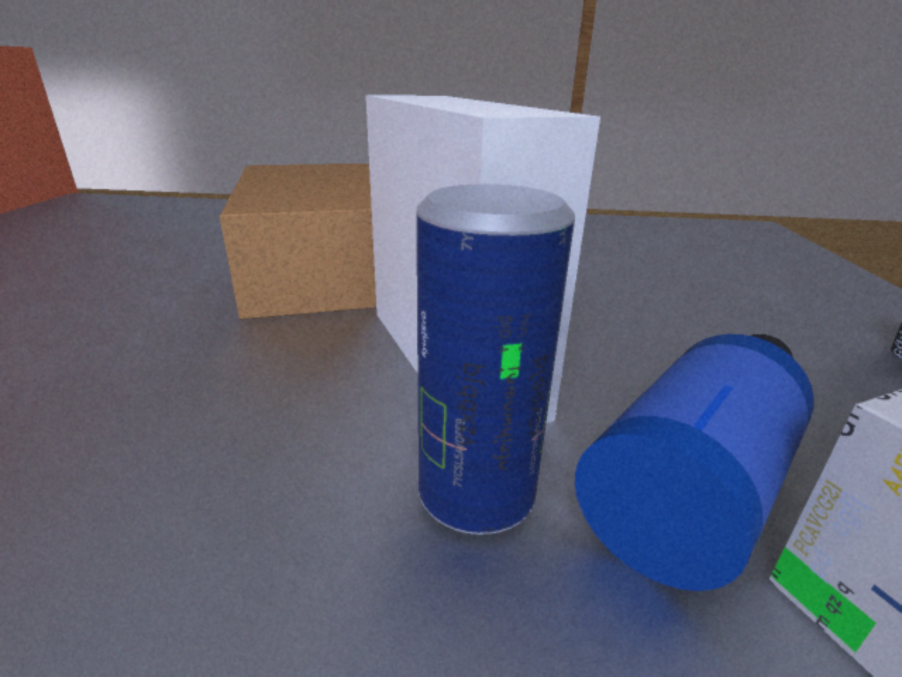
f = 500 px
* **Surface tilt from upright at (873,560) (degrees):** 0°
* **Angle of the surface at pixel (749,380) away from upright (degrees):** 77°
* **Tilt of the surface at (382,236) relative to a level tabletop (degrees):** 90°
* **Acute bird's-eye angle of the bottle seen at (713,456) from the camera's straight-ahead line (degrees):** 41°
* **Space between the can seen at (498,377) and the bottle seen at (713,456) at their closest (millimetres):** 15 millimetres
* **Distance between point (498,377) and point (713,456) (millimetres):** 76 millimetres
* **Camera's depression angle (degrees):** 28°
